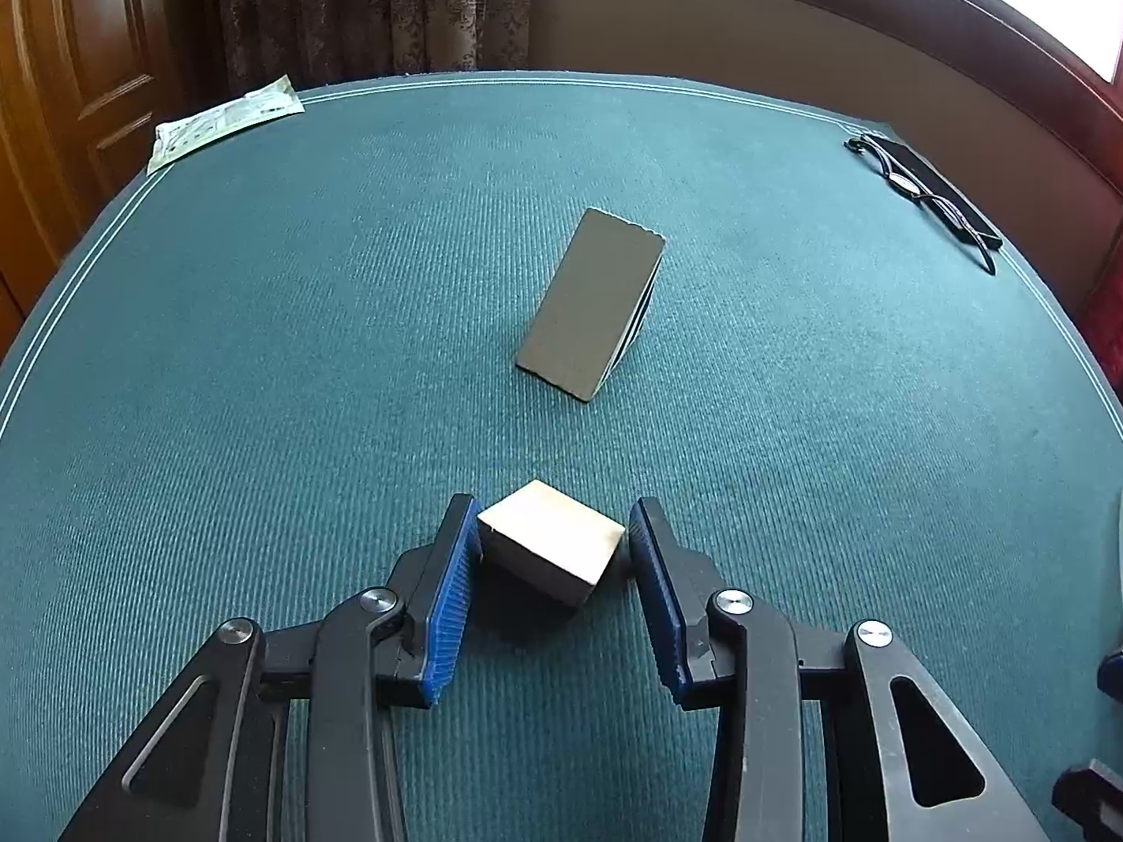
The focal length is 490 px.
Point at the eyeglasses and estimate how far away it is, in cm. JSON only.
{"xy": [926, 191], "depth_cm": 28.9}
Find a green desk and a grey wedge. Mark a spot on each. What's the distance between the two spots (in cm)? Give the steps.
Green desk: pixel (315, 337), depth: about 16.5 cm
Grey wedge: pixel (591, 303), depth: about 14.9 cm
Gap in the image plane: about 10.1 cm
Depth gap = 16.5 - 14.9 = 1.6 cm
Straight-line distance = sqrt(gap in the image plane^2 + depth gap^2) = sqrt(10.1^2 + 1.6^2) = 10.2 cm
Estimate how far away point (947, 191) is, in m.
0.310
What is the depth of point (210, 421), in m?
0.139
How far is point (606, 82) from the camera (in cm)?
36.6
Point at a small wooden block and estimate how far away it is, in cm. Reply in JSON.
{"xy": [549, 550], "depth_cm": 10.2}
